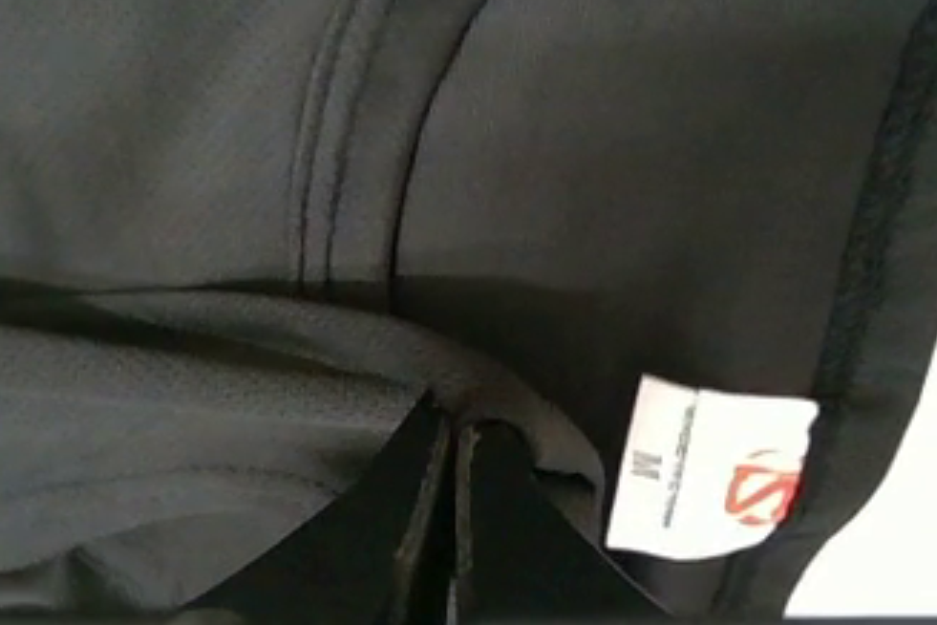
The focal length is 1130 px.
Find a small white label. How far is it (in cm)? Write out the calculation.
Pixel: (709, 468)
Edge pixels: (623, 461), (795, 490)
Apparent size = sqrt((795 - 623)^2 + (490 - 461)^2) = 174 px
Physical size: about 2.6 cm
Distance from the camera = focal length * physical size / apparent size = 1130 * 2.6 / 174 = 16.9 cm
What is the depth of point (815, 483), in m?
0.17
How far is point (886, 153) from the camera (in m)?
0.14
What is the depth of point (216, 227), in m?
0.16
